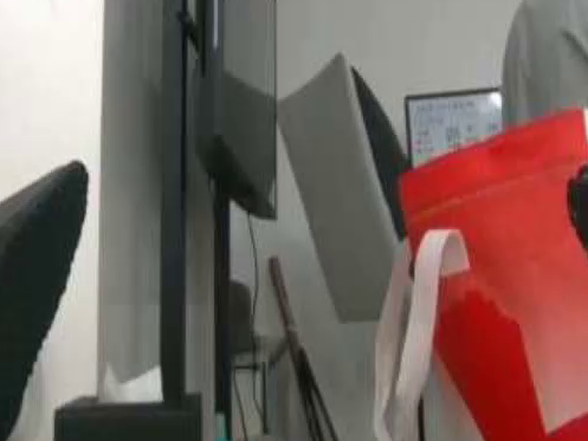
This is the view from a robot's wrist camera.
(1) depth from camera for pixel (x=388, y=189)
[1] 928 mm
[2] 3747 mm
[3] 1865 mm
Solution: 3
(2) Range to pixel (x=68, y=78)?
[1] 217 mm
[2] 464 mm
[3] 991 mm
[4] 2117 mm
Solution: 3
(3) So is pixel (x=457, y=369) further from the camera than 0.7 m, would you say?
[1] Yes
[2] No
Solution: 2
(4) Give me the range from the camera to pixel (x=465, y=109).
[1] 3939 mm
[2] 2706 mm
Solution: 2
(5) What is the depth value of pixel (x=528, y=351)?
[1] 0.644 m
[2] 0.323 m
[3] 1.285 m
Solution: 2
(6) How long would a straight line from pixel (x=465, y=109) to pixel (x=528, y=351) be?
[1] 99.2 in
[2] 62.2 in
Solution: 1
